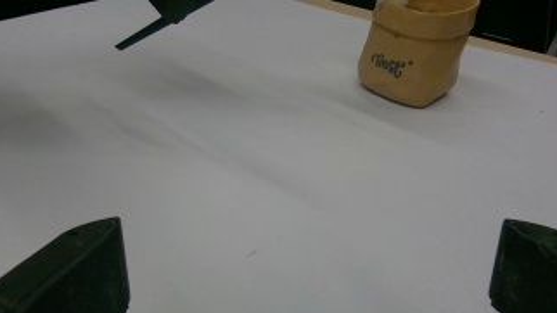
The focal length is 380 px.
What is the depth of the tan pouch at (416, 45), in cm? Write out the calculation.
Real size ≈ 7.6 cm
Endpoints: (369, 32), (460, 58)
Apparent size = √((460 − 369)² + (58 − 32)²) = 95 px
Depth = focal length × real size / apparent size = 380 × 7.6 / 95 = 30.4 cm
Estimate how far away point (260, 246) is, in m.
0.213
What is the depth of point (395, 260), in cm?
20.5
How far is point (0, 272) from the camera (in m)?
0.200
